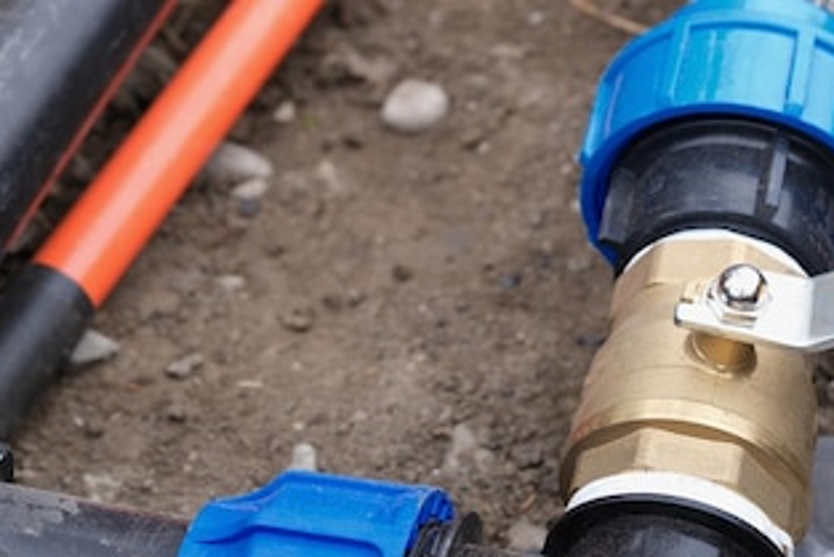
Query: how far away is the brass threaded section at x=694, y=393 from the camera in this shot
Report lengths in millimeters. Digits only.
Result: 888
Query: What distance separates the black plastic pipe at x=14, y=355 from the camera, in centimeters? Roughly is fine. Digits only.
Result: 105
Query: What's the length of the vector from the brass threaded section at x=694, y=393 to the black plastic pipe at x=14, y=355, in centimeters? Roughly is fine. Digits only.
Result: 29
